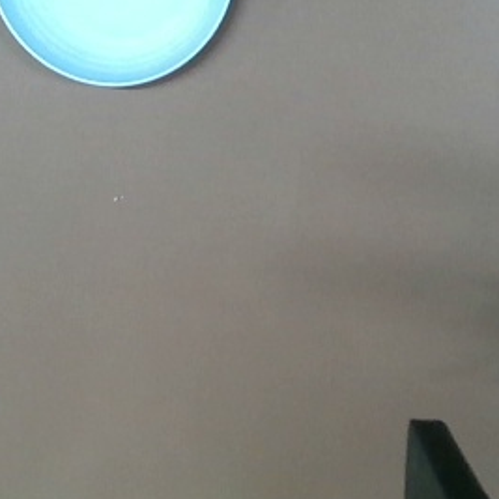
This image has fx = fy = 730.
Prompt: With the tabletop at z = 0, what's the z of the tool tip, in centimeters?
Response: 46.7

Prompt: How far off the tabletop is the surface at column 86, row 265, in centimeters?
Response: 0.0

